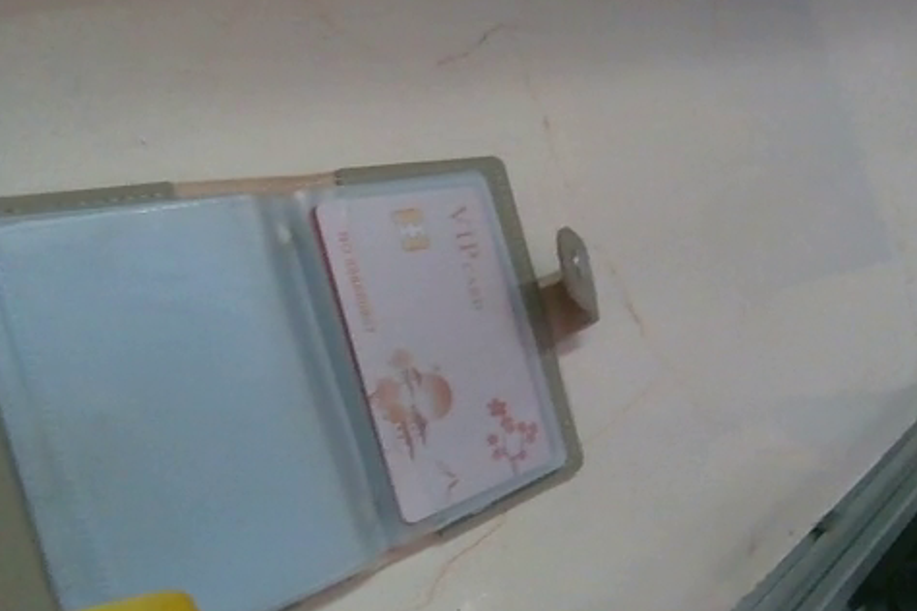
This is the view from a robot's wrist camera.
Query: Which way should the wrist camera pan, left or right, to push the card holder at [209, 432] out of the image soonest?
Result: right
Query: Where should a text box go to avoid covering the card holder at [209, 432], right or left?
Result: right
